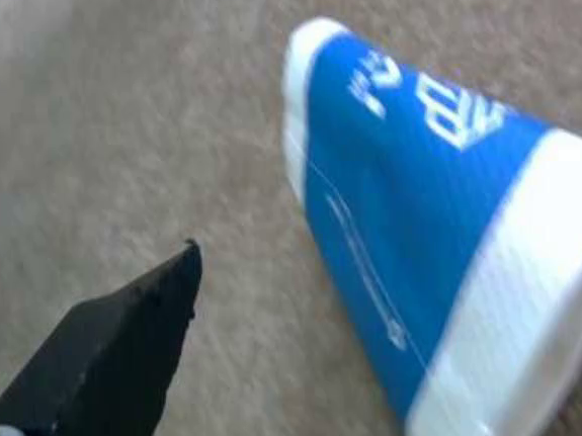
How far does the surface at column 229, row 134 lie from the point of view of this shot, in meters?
Approximately 0.289 m.
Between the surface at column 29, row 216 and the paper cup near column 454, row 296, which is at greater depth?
Probably the surface at column 29, row 216.
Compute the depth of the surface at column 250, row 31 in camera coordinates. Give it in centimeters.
Around 32.3 cm.
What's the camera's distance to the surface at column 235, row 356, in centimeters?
Approximately 21.9 cm.
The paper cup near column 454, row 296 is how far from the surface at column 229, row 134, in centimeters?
The distance is about 19.7 cm.
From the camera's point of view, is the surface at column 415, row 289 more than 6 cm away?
yes
